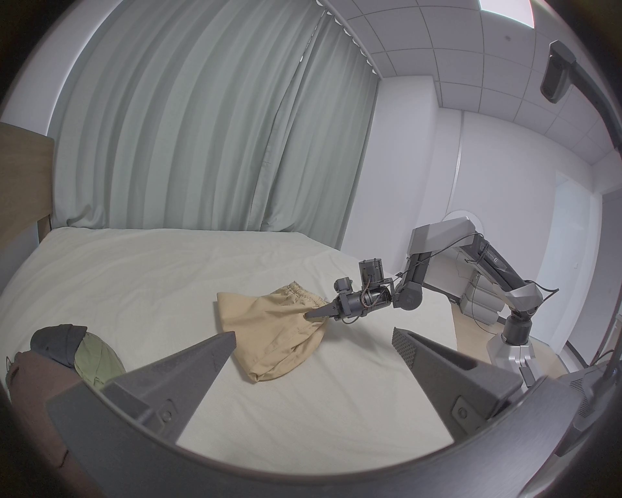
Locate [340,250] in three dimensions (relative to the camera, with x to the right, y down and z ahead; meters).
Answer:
(0.414, 0.009, 2.345)

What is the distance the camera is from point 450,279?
6.636 ft

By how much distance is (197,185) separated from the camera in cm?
91.6

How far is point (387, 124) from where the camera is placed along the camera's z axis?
72.12 inches

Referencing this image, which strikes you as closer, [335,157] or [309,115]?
[309,115]

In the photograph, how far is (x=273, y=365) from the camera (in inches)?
10.43

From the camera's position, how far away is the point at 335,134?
155.9cm

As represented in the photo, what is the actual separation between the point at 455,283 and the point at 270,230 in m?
2.63

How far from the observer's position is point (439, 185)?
79.36 inches

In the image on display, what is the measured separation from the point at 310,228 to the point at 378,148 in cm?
142.5

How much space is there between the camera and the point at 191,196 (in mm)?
915

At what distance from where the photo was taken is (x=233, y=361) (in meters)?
0.27

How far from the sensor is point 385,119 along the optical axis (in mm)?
1829

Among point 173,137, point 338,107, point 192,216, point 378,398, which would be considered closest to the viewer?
point 378,398

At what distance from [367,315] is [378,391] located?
283 millimetres

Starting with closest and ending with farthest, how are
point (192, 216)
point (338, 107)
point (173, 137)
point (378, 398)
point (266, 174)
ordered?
point (378, 398) < point (173, 137) < point (192, 216) < point (266, 174) < point (338, 107)

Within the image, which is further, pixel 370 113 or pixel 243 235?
pixel 370 113

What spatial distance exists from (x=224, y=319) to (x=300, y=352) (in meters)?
0.18

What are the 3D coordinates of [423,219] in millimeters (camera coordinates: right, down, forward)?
(1636, -448, 2155)

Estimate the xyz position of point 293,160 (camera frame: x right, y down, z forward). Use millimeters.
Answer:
(-154, -771, 1359)

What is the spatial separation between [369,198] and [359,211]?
0.714 feet

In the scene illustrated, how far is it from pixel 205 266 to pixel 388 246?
6.786ft

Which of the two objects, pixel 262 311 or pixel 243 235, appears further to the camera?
pixel 243 235
